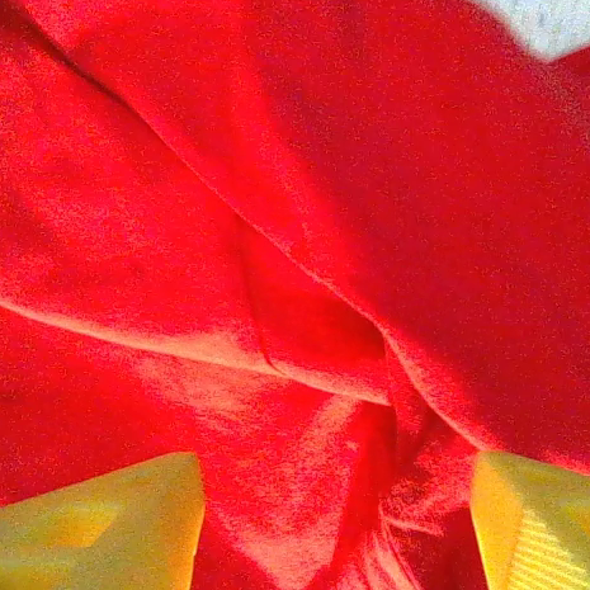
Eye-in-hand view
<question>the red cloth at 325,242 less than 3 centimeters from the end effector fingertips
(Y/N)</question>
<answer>N</answer>
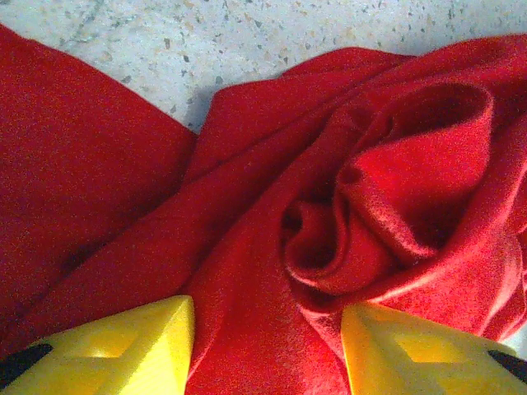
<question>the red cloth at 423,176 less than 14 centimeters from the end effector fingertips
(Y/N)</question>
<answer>Y</answer>
